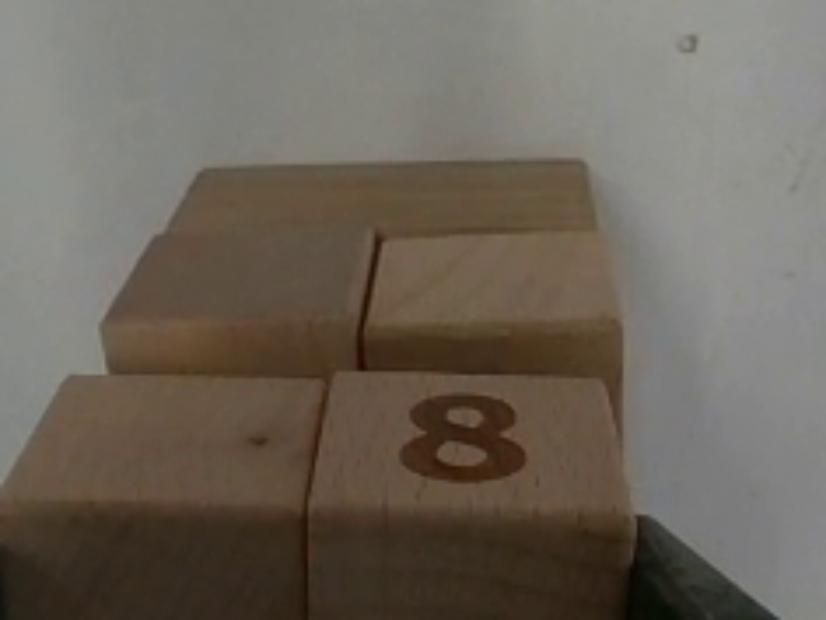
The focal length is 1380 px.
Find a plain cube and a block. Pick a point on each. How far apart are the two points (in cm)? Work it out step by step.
Plain cube: at (271, 302), depth ≈ 16.2 cm
Block: at (470, 523), depth ≈ 12.5 cm
Difference across the image ≈ 3.0 cm
Depth difference = 16.2 - 12.5 = 3.7 cm
Distance = √(difference across the image² + depth difference²) = √(3.0² + 3.7²) = 4.8 cm
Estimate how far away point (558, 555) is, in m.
0.126
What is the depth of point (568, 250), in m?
0.175
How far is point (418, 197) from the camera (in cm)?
19.5
